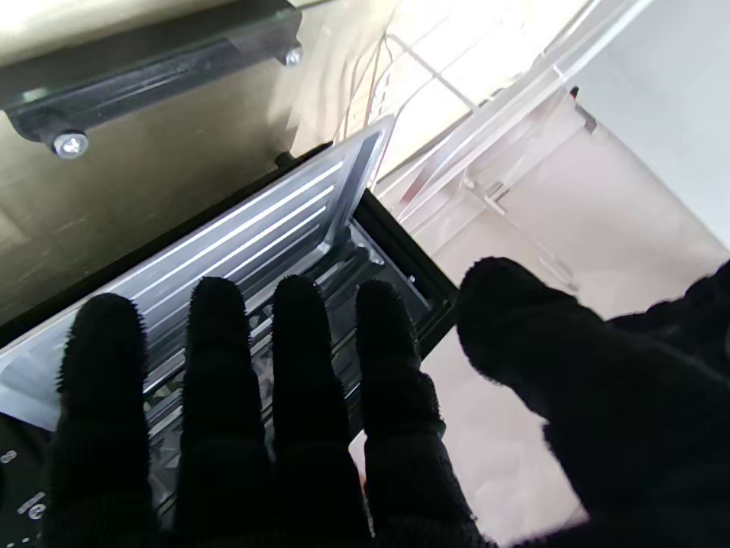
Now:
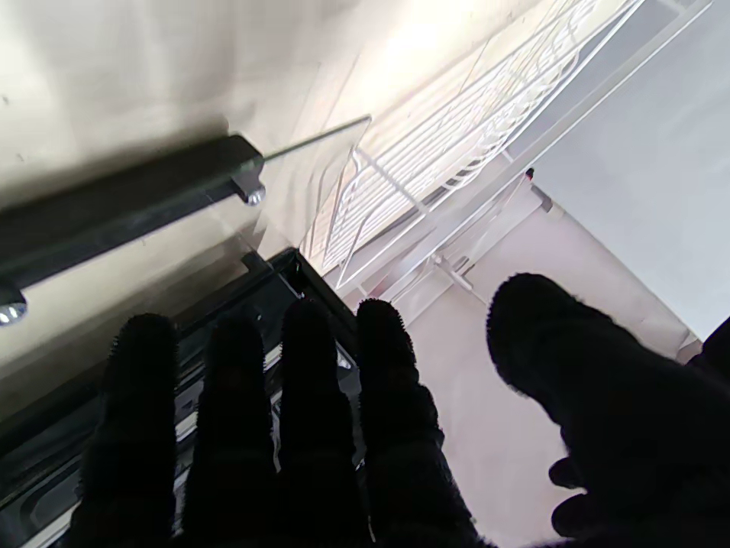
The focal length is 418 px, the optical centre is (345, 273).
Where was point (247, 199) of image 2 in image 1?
[285, 60]
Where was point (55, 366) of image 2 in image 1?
[108, 249]
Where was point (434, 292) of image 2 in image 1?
[466, 217]
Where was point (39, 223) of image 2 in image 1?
[90, 56]
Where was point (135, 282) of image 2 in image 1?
[177, 165]
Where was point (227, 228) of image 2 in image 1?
[261, 119]
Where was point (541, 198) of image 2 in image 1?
[584, 118]
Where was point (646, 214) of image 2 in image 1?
[699, 134]
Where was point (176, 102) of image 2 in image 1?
out of view
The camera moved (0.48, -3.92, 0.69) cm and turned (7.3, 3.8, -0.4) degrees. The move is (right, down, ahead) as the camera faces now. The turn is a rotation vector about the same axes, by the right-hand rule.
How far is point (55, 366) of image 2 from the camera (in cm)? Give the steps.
Same point in image 1: (108, 249)
Lens distortion: small
With the camera's turn undone = (108, 249) rotated by (-7.3, -3.8, 0.4) degrees = (70, 301)
Disparity in y = 301 - 366 = -65 px
Pixels from centre = 301 - 273 = 28 px
Depth = (focal length × move down - pixels from centre × move ahead) / disparity = (418 × (-3.92) - 28 × 0.69) / (-65) = (-1638.56 - 19.32) / (-65) = -1657.88 / (-65) = 25.5 cm
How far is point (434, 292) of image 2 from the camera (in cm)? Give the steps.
Same point in image 1: (466, 217)
Lens distortion: small
With the camera's turn undone = (466, 217) rotated by (-7.3, -3.8, 0.4) degrees = (436, 272)
Disparity in y = 272 - 292 = -20 px
Pixels from centre = 272 - 273 = -1 px
Depth = (focal length × move down - pixels from centre × move ahead) / disparity = (418 × (-3.92) - (-1) × 0.69) / (-20) = (-1638.56 - (-0.69)) / (-20) = -1637.87 / (-20) = 81.9 cm
